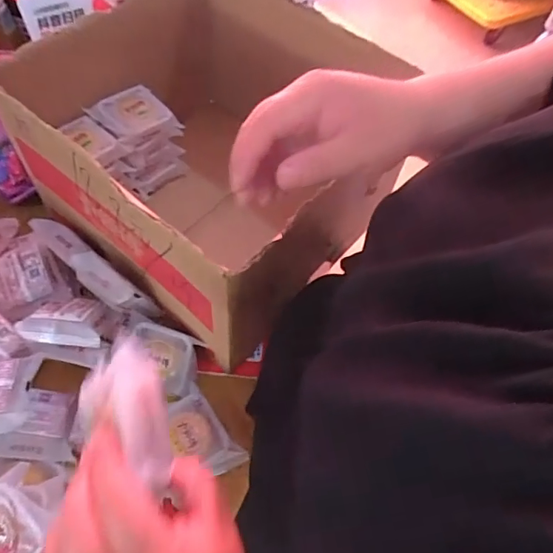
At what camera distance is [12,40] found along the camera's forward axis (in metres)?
0.63

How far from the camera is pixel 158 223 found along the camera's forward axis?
0.37 m

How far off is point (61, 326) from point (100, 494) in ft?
0.82

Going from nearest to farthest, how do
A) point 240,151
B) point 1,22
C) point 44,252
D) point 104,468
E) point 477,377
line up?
point 477,377 → point 104,468 → point 240,151 → point 44,252 → point 1,22

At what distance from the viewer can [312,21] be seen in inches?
21.15

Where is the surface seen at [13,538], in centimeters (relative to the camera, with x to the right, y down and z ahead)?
(-20.5, 20.3, 37.7)

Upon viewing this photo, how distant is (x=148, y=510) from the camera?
0.822 ft

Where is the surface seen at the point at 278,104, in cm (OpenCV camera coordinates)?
(0.1, -10.7, 29.3)

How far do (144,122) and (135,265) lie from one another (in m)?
0.18

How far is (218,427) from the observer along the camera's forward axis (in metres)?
0.49

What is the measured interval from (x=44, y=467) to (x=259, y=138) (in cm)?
37.5

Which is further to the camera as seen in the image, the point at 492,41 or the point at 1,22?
the point at 492,41

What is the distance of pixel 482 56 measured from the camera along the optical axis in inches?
95.23

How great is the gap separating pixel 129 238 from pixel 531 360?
14.81 inches

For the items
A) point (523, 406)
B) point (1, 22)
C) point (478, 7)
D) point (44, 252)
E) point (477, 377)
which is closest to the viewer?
point (523, 406)

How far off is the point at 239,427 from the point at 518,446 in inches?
15.64

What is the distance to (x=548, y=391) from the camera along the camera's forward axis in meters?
0.17

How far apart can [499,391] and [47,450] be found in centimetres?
42.0

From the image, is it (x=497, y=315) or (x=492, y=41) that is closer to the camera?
(x=497, y=315)

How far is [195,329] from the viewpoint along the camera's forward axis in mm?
509

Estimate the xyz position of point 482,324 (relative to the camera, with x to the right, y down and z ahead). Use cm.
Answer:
(8.3, 1.9, 19.9)

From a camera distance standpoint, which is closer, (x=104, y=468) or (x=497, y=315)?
(x=497, y=315)

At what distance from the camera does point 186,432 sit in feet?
1.58
